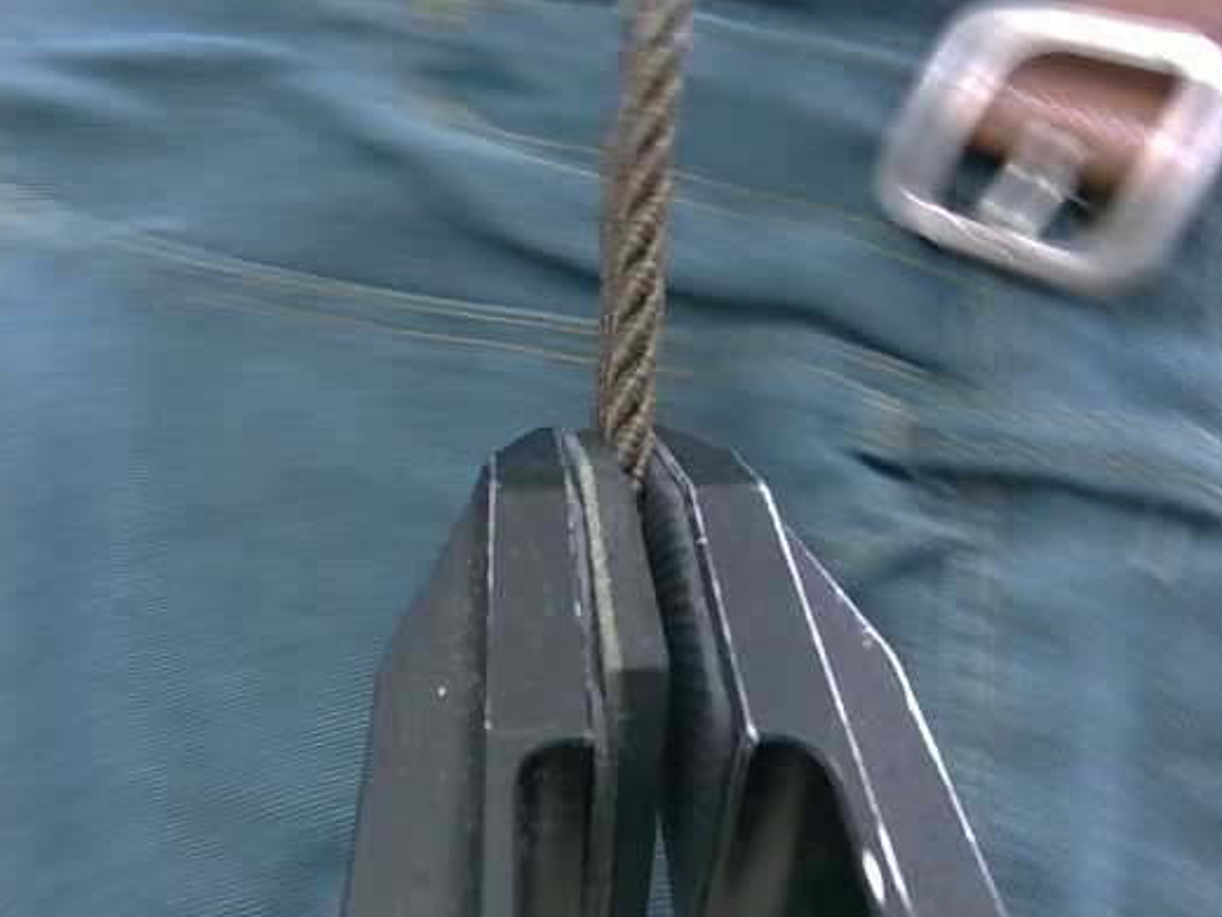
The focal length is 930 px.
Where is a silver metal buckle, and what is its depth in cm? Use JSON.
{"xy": [1150, 210], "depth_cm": 14.5}
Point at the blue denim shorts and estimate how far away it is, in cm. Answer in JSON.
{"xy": [264, 264], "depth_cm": 20.4}
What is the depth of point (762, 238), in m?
0.170
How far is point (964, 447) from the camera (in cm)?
13.9
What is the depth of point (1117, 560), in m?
0.130
